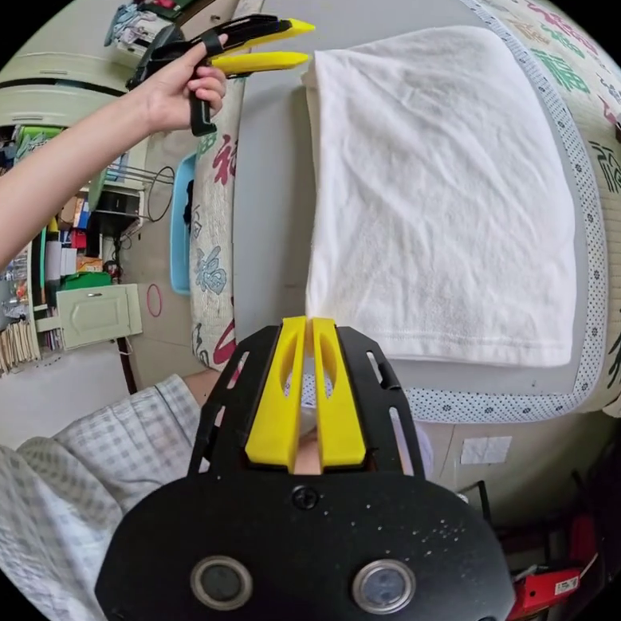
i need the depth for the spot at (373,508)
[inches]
Approximately 1.5 inches.
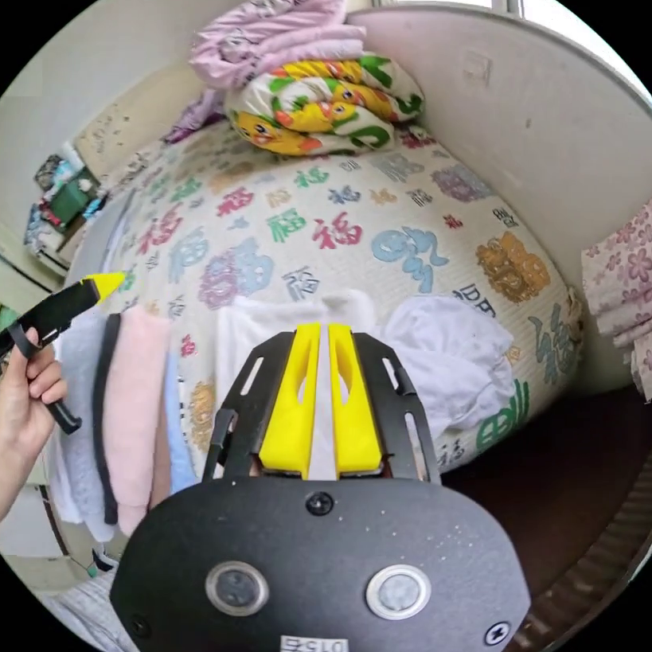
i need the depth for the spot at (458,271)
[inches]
Approximately 21.6 inches.
